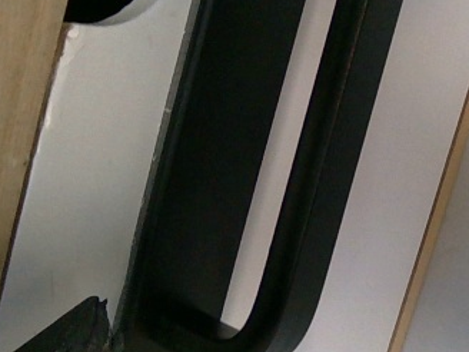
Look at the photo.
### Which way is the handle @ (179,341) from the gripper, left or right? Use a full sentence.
To reach the handle @ (179,341), the hand has to go left.

